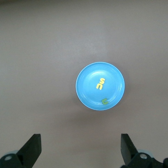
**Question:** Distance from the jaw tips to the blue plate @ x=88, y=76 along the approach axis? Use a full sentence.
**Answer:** The fingertips would draw level with the blue plate @ x=88, y=76 after a forward move of 15.8in.

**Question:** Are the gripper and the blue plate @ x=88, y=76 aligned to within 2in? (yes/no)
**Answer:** No.

